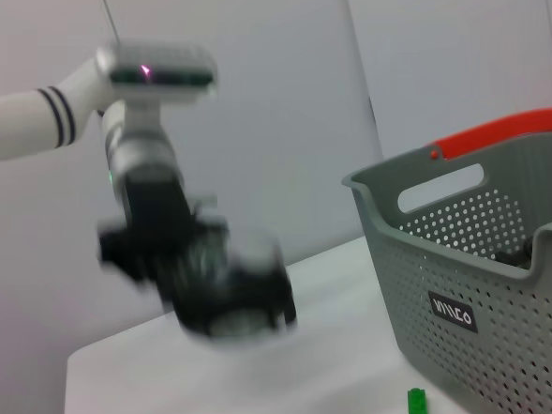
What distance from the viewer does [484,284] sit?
1.268 feet

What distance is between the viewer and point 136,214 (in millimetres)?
477

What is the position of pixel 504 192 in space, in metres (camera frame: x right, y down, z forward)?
(0.258, -0.016, 0.641)

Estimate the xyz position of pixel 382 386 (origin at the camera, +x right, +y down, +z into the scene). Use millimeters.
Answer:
(104, 175, 557)

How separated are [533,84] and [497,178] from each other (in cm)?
11.8

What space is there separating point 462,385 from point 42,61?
0.71 meters

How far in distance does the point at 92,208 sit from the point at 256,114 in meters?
0.30

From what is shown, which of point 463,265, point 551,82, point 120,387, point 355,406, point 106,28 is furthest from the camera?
point 106,28

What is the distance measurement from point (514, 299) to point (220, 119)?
2.085 ft

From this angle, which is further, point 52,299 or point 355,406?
point 52,299

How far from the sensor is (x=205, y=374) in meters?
0.69

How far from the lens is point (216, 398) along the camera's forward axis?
625 millimetres

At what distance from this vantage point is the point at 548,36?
0.61 m

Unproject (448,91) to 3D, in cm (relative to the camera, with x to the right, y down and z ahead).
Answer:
(24.0, -16.0, 78.9)

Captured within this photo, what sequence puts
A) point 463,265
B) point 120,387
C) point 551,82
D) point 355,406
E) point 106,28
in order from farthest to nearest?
1. point 106,28
2. point 120,387
3. point 551,82
4. point 355,406
5. point 463,265

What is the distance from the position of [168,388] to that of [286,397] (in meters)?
0.17

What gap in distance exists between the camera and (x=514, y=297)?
36.4 centimetres

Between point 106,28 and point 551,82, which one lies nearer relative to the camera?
point 551,82

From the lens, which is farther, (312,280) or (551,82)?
(312,280)

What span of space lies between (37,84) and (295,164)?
414 mm

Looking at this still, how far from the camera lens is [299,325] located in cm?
73.7

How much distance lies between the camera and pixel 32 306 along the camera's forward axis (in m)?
0.89

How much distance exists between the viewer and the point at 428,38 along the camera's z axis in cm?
79.3
